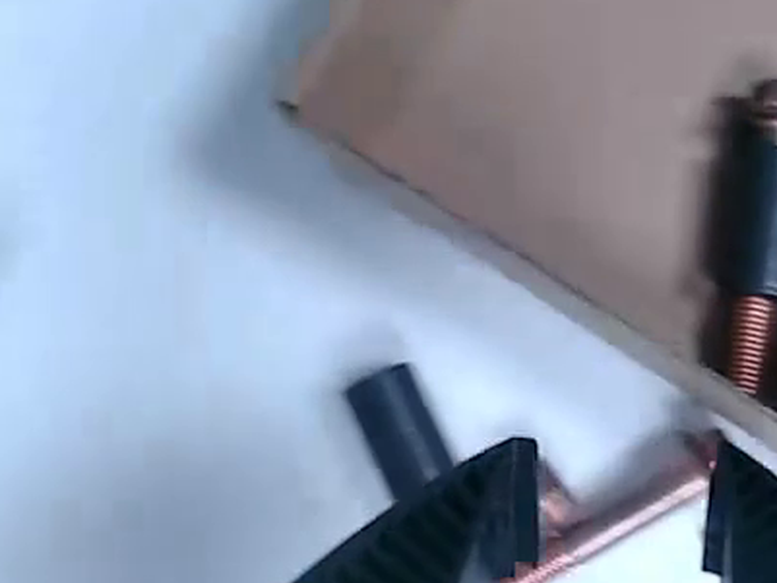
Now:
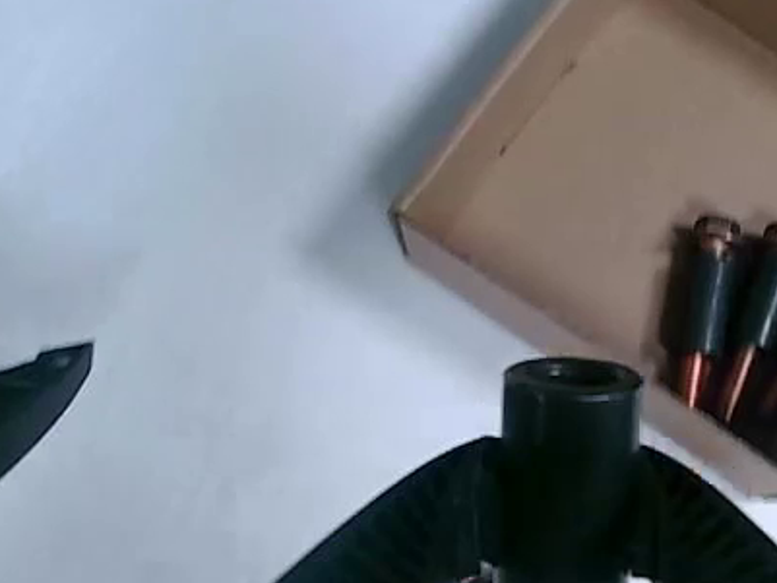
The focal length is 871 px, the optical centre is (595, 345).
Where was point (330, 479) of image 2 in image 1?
[246, 477]
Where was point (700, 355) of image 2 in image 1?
[760, 295]
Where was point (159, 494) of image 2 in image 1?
[19, 504]
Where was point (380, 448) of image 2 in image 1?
[312, 432]
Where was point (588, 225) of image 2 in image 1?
[592, 101]
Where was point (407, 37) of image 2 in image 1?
out of view
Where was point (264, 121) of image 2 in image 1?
out of view
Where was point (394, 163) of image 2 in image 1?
[307, 16]
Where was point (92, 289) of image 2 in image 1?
out of view
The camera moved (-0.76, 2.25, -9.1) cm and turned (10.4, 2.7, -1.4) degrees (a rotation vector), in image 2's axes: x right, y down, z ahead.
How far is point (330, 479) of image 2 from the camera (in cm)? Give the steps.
Same point in image 1: (246, 477)
Lens distortion: small
Without the rotation = (246, 477) rotated by (-10.4, -2.7, 1.4) degrees = (175, 640)
Shift in y = 640 - 479 = 161 px
Pixels from centre = 640 - 345 = 295 px
Depth = (focal length * move down - pixels from centre * move ahead) / shift = (871 * 2.25 - 295 * (-9.1)) / 161 = (1959.75 - (-2684.5)) / 161 = 4644.25 / 161 = 28.8 cm
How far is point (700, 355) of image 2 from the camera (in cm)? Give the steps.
Same point in image 1: (760, 295)
Lens distortion: small
Without the rotation = (760, 295) rotated by (-10.4, -2.7, 1.4) degrees = (718, 457)
Shift in y = 457 - 355 = 102 px
Pixels from centre = 457 - 345 = 112 px
Depth = (focal length * move down - pixels from centre * move ahead) / shift = (871 * 2.25 - 112 * (-9.1)) / 102 = (1959.75 - (-1019.2)) / 102 = 2978.95 / 102 = 29.2 cm
